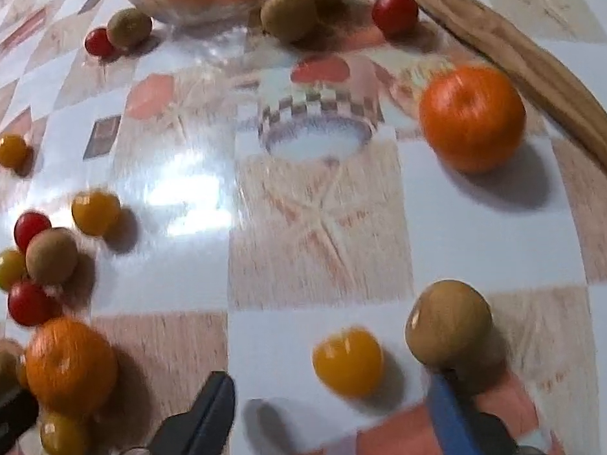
> I'm curious how wide the yellow tomato @ column 349, row 360 is. In m, please. A rough figure will do. Just the number. If it isn't there, say none.
0.02
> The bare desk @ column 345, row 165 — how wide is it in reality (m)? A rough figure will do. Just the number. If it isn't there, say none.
none
> Checking: how far is the curved wooden strip @ column 567, row 90 from my camera right now (m)? A rough figure will do. Just the number. If it isn't there, say none.
0.13
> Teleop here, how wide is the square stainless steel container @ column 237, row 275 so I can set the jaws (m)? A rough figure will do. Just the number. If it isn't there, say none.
none
